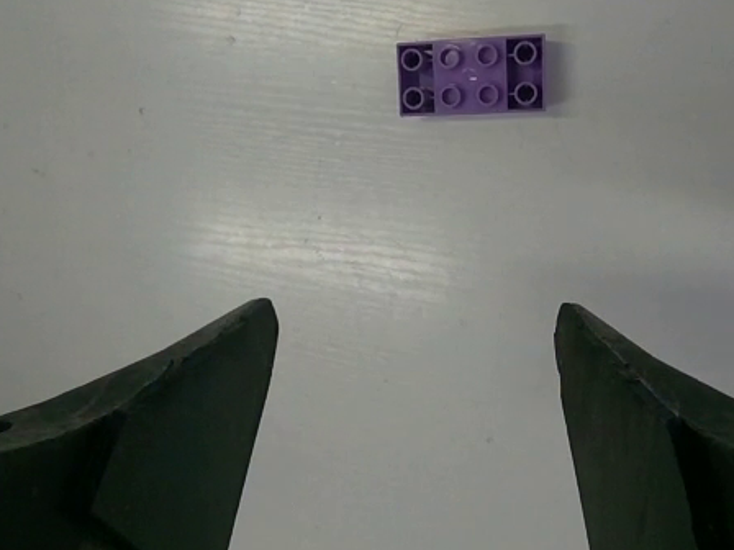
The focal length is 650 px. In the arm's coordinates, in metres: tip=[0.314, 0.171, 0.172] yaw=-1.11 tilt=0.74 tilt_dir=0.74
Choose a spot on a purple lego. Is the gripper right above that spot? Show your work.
Purple lego: pixel (485, 76)
Spot straight below the gripper: (511, 221)
Error right in the picture: about -0.009 m
Error up in the picture: about 0.065 m
Picture right, in the arm's axes = (cos(yaw), sin(yaw)) = (cos(-1.11), sin(-1.11)) = (0.445, -0.896)
Picture up, in the arm's axes = (-sin(yaw), cos(yaw)) = (0.896, 0.445)
Move = error right * picture right + error up * picture up = -0.009 * (0.445, -0.896) + 0.065 * (0.896, 0.445) = (0.054, 0.037) m
Goal = tip + move = (0.314, 0.171) + (0.054, 0.037) = (0.368, 0.208) m
Length of the move = sqrt(0.054^2 + 0.037^2) = 0.065 m
Lined up (within 0.02 m)? 0.065 >= 0.02, so no
